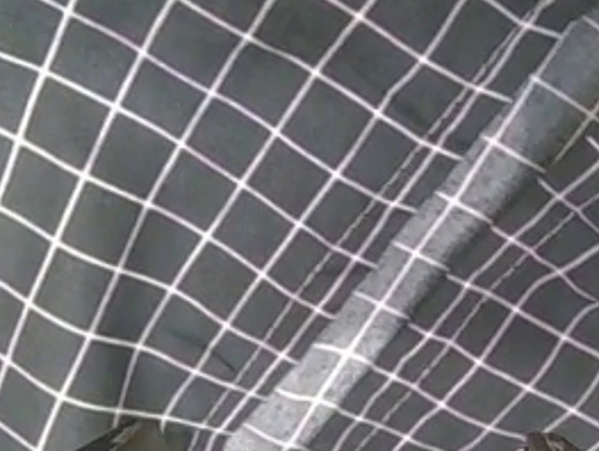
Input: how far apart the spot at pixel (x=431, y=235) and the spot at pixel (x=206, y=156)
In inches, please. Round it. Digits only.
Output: 2
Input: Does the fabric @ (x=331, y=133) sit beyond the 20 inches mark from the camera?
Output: No.
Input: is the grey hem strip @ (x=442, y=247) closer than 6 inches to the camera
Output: No.
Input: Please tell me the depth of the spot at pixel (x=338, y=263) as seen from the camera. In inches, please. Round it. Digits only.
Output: 9
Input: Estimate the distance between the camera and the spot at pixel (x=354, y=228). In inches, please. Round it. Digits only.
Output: 9
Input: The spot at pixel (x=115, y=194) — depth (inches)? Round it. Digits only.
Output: 9
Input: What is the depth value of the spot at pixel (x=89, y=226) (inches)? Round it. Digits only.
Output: 9
